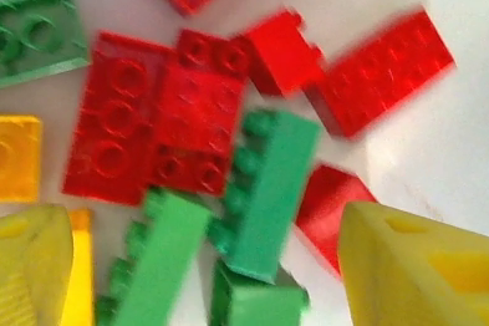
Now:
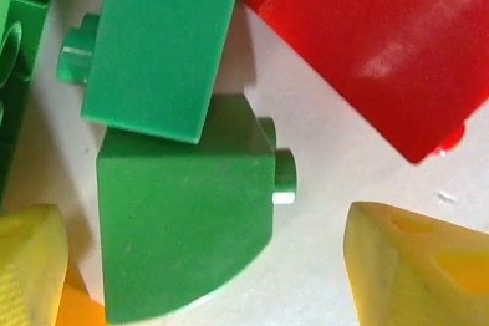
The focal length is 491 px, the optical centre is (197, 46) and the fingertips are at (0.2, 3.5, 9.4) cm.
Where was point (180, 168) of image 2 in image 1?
[265, 292]
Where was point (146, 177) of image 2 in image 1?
[253, 298]
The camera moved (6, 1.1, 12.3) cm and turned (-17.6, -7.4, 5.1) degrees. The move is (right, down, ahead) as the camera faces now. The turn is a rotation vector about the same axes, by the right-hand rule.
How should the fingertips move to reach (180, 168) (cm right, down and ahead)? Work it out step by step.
In image 1: (265, 292)
Lens distortion: small
Corrected for the turn = (265, 292) rotated by (17.6, 7.4, -5.1) degrees = (336, 119)
Parallax in x = 336 − 180 = 156 px
Pixels from centre = 336 − 197 = 139 px
Depth = (focal length × move right − pixels from centre × move ahead) / parallax = (491 × 6 − 139 × 12.3) / 156 = (2946 − 1709.7) / 156 = 1236.3 / 156 = 7.9 cm
Right of the camera = (x − centre x) × depth / focal length = (180 − 197) × 7.9 / 491 = -0.3 cm
Down from the camera = (y − centre y) × depth / focal length = (168 − 46) × 7.9 / 491 = 2.0 cm
From the fingertips = (right, down, depth) − fingertips = (-0.3, 2.0, 7.9) − (0.2, 3.5, 9.4) = (-0.5, -1.5, -1.5) cm
Would the fingertips close on that exact spot? no
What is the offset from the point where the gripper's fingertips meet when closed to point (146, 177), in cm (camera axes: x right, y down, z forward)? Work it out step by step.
In image 1: (253, 298)
Lens distortion: small
Corrected for the turn = (253, 298) rotated by (17.6, 7.4, -5.1) degrees = (324, 124)
Parallax in x = 324 − 146 = 178 px
Pixels from centre = 324 − 197 = 127 px
Depth = (focal length × move right − pixels from centre × move ahead) / parallax = (491 × 6 − 127 × 12.3) / 178 = (2946 − 1562.1) / 178 = 1383.9 / 178 = 7.8 cm
Right of the camera = (x − centre x) × depth / focal length = (146 − 197) × 7.8 / 491 = -0.8 cm
Down from the camera = (y − centre y) × depth / focal length = (177 − 46) × 7.8 / 491 = 2.1 cm
From the fingertips = (right, down, depth) − fingertips = (-0.8, 2.1, 7.8) − (0.2, 3.5, 9.4) = (-1.0, -1.4, -1.6) cm
Would the fingertips close on that exact spot? no
